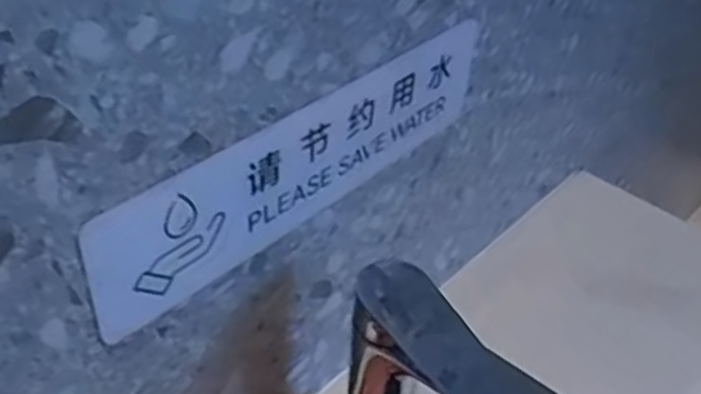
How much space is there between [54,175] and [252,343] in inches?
8.41

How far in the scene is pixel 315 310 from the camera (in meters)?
0.527

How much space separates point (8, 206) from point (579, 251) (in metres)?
0.569

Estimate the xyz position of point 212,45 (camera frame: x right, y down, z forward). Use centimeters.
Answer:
(-6.1, -6.6, 33.7)

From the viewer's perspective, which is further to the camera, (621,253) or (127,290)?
(621,253)

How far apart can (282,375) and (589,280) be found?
1.129 feet

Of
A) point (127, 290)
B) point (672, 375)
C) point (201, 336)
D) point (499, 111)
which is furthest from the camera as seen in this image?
point (672, 375)

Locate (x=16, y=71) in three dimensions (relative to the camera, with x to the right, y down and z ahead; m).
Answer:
(-0.118, -0.044, 0.270)

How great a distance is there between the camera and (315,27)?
0.384 metres

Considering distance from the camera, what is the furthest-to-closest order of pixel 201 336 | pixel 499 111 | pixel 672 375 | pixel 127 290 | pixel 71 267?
pixel 672 375 > pixel 499 111 > pixel 201 336 > pixel 127 290 > pixel 71 267

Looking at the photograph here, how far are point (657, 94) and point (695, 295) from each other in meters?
0.355

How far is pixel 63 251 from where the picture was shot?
0.327 meters

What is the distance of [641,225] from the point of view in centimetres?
74.7

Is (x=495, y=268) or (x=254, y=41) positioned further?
(x=495, y=268)

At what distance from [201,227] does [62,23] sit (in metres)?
0.138

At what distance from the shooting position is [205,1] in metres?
0.322

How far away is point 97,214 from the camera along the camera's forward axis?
1.092 ft

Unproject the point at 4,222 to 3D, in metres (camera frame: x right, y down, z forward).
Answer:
(-0.135, 0.010, 0.297)

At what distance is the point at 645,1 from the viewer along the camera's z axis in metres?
0.748

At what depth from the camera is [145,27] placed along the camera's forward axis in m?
0.304

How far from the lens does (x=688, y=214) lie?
173.7 cm

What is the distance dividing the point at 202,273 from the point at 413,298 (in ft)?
0.384

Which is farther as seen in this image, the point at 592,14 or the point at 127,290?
the point at 592,14
